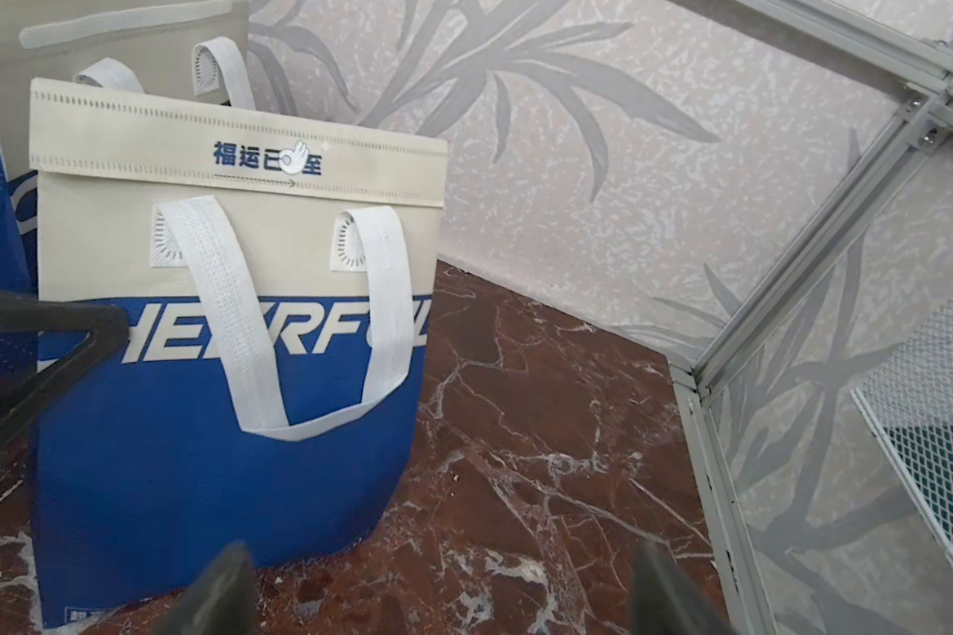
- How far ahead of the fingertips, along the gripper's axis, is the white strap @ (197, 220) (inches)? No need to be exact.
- 6 inches
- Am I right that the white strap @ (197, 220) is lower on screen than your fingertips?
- No
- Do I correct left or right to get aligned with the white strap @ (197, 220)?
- Left
